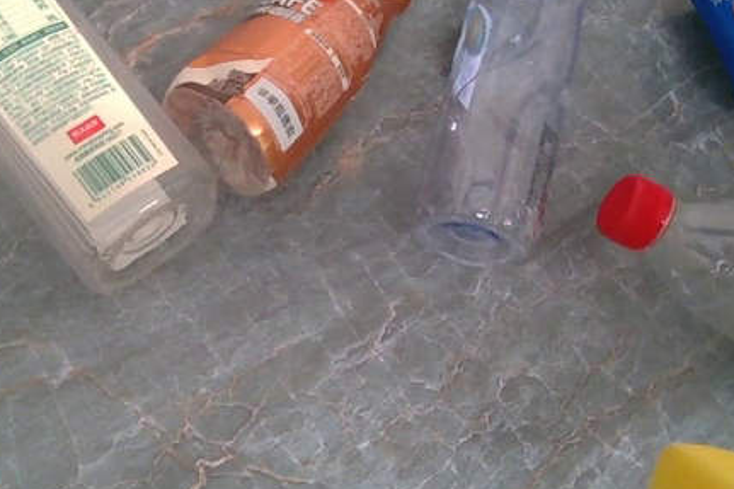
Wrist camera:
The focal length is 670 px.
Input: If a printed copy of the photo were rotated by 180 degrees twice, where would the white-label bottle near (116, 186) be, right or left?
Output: Left.
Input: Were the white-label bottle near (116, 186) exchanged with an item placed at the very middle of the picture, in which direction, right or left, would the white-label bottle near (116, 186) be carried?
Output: Right.
